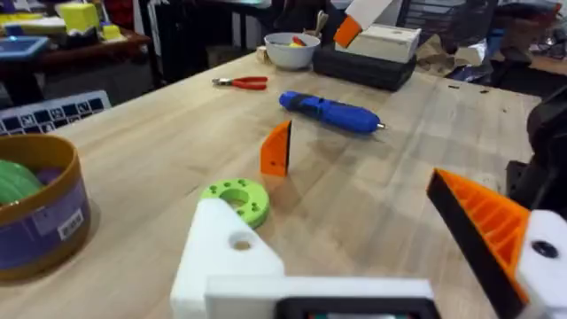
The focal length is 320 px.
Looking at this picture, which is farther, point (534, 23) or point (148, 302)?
point (534, 23)

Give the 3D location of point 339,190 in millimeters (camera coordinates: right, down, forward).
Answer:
(85, 39, 464)

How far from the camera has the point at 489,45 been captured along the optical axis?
150.9 centimetres

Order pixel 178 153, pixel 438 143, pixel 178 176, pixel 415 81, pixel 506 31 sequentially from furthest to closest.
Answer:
pixel 506 31
pixel 415 81
pixel 438 143
pixel 178 153
pixel 178 176

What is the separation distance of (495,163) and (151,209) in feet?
1.788

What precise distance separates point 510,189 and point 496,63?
1.327 m

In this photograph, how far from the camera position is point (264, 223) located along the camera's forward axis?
0.402m

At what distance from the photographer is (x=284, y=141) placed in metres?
0.453

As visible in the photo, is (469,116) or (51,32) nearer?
(469,116)

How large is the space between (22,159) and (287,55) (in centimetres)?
62.7

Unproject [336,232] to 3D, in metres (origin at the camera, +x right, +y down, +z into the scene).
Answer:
(0.068, 0.085, 0.395)

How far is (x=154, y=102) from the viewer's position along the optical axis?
684mm

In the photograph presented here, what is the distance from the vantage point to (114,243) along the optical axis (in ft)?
1.205

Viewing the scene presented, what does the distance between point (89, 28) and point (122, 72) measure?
213.1 cm

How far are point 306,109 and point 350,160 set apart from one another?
16.3 cm

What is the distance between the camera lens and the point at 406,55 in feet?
2.495

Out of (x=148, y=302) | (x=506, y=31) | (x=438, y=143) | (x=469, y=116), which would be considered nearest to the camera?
(x=148, y=302)

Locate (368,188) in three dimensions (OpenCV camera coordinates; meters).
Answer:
(0.129, 0.037, 0.471)

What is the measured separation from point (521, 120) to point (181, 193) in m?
0.706

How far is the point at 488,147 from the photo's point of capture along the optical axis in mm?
586

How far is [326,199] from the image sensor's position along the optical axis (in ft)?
1.457

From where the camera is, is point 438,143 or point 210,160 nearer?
point 210,160

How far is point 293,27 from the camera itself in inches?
62.56
